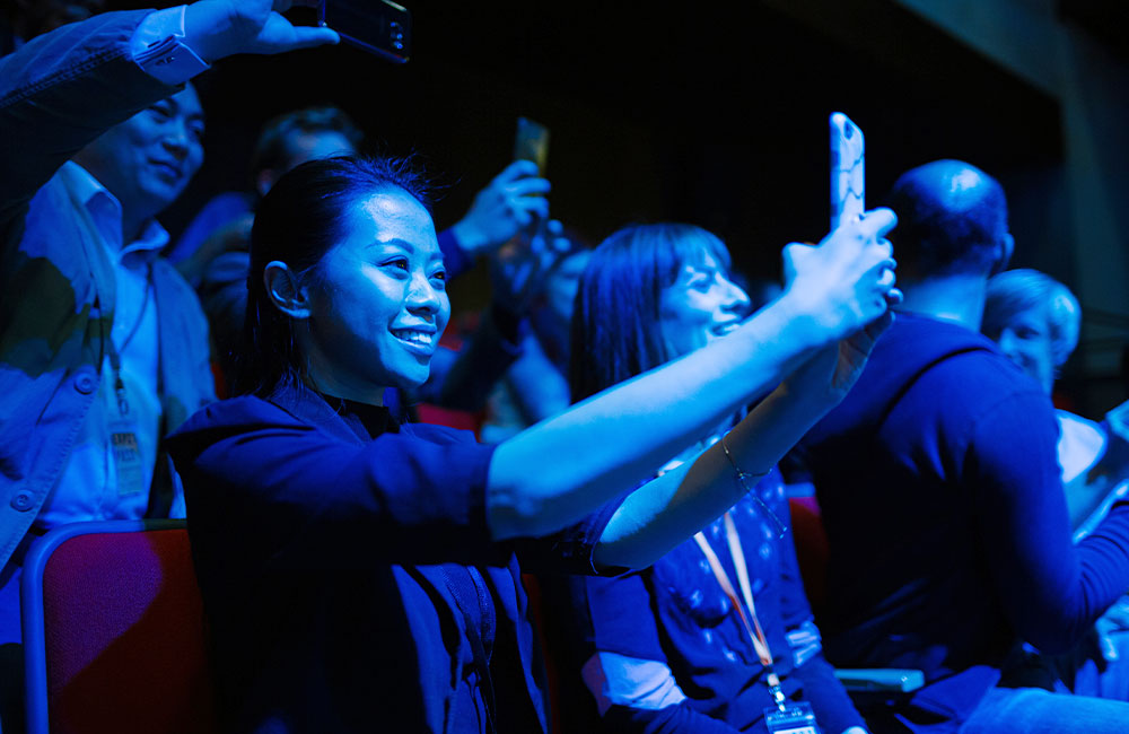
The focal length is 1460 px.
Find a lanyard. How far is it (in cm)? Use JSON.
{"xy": [749, 600], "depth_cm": 203.9}
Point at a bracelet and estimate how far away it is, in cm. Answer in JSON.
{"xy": [750, 489], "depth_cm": 158.3}
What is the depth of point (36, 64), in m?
1.760
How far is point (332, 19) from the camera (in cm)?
185.7
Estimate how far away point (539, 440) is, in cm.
133.4
